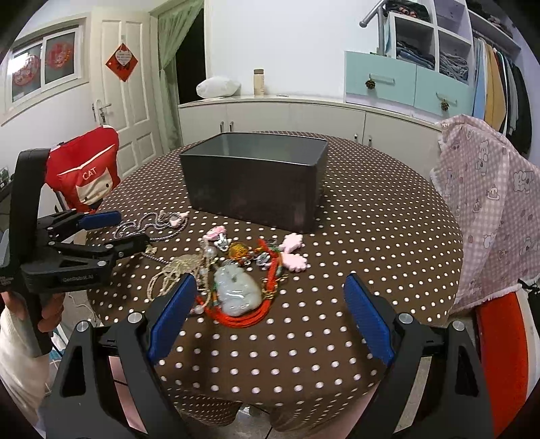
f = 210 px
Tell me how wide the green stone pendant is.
1.1 inches

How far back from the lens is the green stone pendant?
5.4 inches

